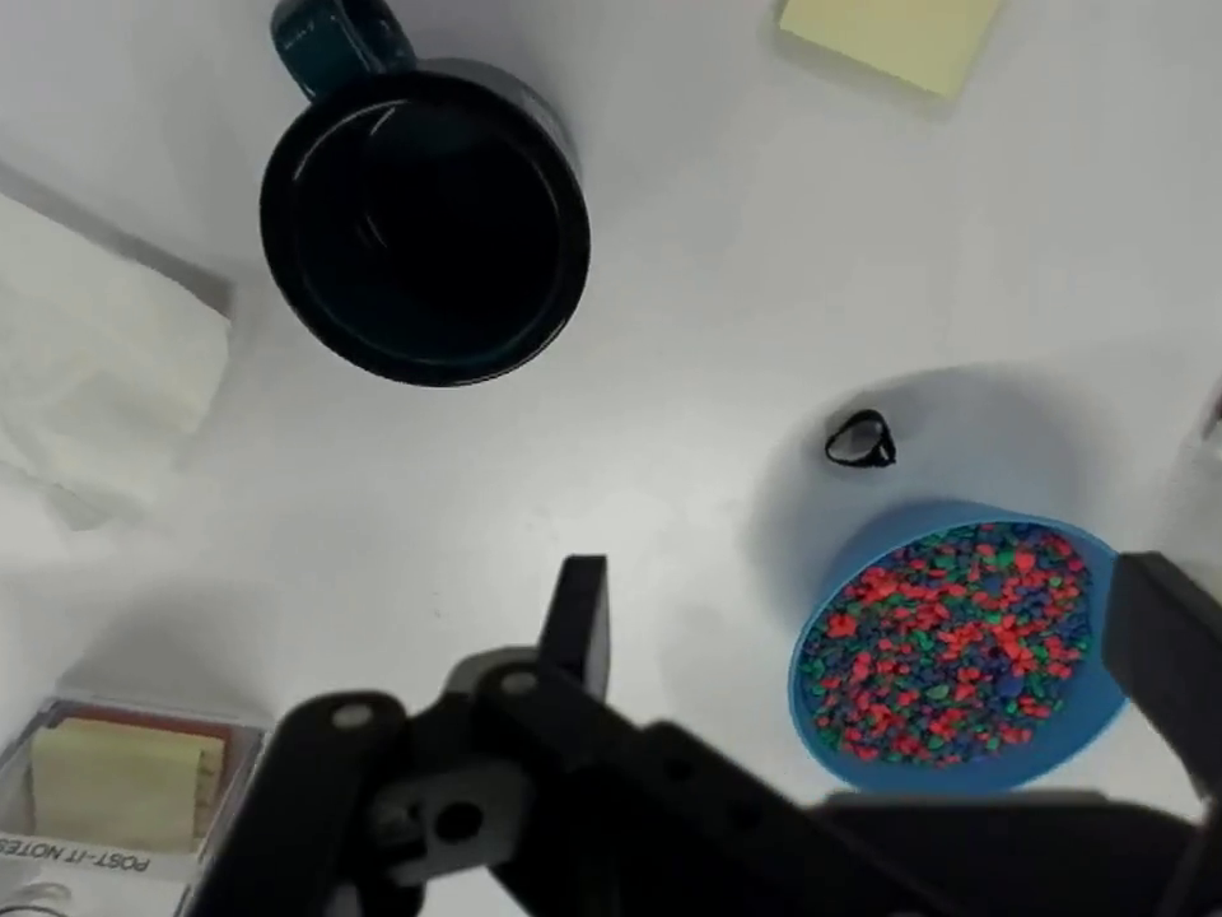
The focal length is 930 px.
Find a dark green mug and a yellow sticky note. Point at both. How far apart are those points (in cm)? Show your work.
Dark green mug: pixel (428, 231), depth: about 38.3 cm
Yellow sticky note: pixel (894, 40), depth: about 36.5 cm
Offset across the image: about 20.0 cm
Depth offset = 38.3 - 36.5 = 1.8 cm
Distance = sqrt(offset across the image^2 + depth offset^2) = sqrt(20.0^2 + 1.8^2) = 20.1 cm
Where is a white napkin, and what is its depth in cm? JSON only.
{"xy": [46, 345], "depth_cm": 40.4}
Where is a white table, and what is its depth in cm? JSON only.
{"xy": [657, 498], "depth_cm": 47.3}
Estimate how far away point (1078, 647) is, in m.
0.495
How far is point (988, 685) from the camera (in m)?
0.508
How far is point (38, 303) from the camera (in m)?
0.397
